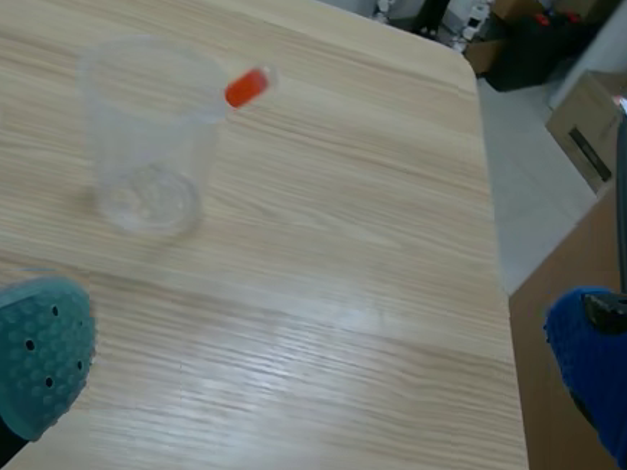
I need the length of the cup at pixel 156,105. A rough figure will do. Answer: 111 mm.
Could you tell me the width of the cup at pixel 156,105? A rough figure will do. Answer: 67 mm.
